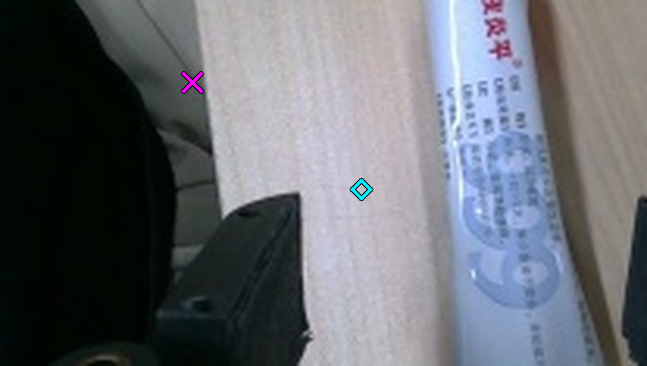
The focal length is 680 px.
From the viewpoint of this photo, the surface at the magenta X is 28.8 cm away.
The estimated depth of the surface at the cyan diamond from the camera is 15.0 cm.
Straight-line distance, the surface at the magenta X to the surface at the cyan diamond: 15.7 cm.
